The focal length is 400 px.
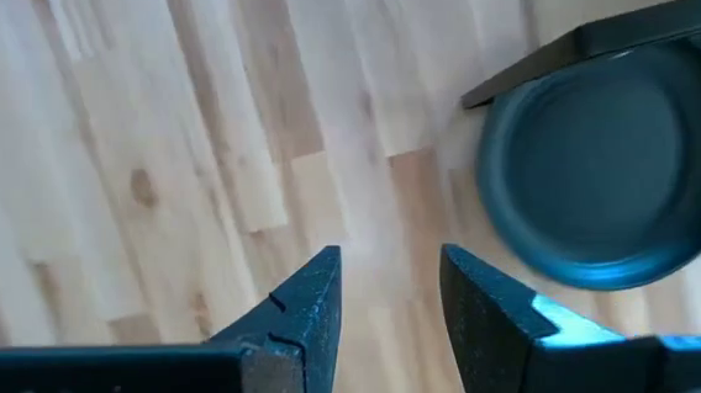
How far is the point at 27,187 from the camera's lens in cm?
32.7

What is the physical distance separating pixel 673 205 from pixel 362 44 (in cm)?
27.2

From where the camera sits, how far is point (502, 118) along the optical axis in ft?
0.952

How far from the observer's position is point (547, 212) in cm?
31.5

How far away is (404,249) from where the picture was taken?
0.326 m

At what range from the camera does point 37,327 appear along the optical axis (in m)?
0.344

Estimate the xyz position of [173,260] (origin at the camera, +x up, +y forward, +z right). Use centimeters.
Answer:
(-5.3, 33.3, -14.6)

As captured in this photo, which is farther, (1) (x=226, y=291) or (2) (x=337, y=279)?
(1) (x=226, y=291)

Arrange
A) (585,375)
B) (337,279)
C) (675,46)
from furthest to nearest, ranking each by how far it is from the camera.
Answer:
(675,46) → (337,279) → (585,375)

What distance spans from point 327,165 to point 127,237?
6.93 inches

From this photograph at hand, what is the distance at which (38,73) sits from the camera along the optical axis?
31.4 centimetres

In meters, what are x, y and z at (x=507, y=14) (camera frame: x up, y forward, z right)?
(0.138, 0.299, 0.119)

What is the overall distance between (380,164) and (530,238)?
5.06 inches

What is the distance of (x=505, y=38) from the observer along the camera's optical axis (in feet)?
0.989

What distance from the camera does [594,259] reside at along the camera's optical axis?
0.309 m

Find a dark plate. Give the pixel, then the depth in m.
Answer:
[601, 180], 0.311 m

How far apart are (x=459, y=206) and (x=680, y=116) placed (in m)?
0.178

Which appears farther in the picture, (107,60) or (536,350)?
(107,60)
